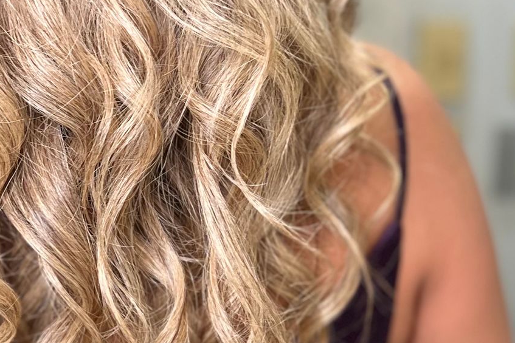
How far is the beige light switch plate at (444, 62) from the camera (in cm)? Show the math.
Edge pixels: (442, 18), (442, 103)
True span ≈ 11.0 cm
Apparent span = 103 − 18 = 85 px
Focal length ≈ 1170 px
Depth = focal length × true span ÷ apparent span = 1170 × 11.0 ÷ 85 = 151.4 cm
